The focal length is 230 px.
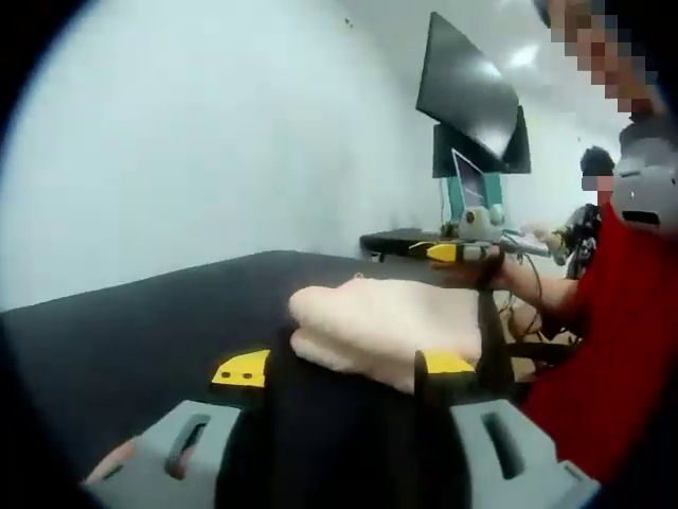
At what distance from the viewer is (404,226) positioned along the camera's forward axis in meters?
1.818

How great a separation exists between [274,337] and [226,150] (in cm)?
61.1

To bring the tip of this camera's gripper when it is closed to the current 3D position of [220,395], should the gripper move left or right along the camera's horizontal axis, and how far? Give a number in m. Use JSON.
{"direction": "left", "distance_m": 0.045}

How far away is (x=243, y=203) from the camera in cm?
66.5

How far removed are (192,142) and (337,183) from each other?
0.714 meters

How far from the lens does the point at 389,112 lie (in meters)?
1.380

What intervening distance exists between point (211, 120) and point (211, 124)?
15 mm

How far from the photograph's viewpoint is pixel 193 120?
0.440 metres

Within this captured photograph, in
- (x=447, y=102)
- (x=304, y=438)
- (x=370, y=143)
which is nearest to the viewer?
(x=304, y=438)

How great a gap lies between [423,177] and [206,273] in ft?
6.718

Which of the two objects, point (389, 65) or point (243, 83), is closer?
point (243, 83)

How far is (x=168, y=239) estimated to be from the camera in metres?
0.461

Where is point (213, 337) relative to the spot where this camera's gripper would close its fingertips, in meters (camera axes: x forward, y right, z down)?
(0.082, -0.144, 0.042)

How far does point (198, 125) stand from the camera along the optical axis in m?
0.461

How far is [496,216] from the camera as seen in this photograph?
34.6 cm

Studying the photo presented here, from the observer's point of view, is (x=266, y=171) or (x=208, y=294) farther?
(x=266, y=171)

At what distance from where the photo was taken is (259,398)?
0.069 m

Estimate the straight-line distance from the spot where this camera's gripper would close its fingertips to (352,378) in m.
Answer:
0.068

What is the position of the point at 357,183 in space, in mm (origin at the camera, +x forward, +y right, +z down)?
(1198, 70, -392)

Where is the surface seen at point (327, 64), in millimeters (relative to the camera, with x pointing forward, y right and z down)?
(833, -87, -970)

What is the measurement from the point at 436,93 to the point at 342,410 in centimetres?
67.6

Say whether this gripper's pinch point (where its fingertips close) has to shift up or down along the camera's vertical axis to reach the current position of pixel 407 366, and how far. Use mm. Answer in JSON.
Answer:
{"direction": "down", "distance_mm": 33}

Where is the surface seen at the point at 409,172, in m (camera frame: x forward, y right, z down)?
(1.758, 0.547, -0.699)

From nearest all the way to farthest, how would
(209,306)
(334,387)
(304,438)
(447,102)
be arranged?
(304,438), (334,387), (209,306), (447,102)

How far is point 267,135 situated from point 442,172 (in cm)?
91.8

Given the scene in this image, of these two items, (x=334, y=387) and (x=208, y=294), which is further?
(x=208, y=294)

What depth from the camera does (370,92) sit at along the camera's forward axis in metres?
1.161
